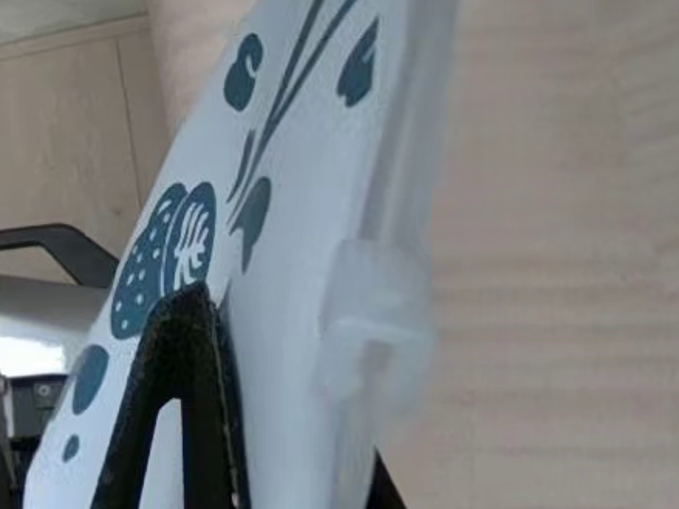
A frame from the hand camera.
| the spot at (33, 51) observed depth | 120.7 cm |
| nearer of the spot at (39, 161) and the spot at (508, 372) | the spot at (508, 372) |
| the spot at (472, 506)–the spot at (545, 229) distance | 8.3 cm |
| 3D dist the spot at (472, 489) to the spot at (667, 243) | 8.9 cm |
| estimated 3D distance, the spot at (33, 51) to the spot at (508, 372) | 104.4 cm |
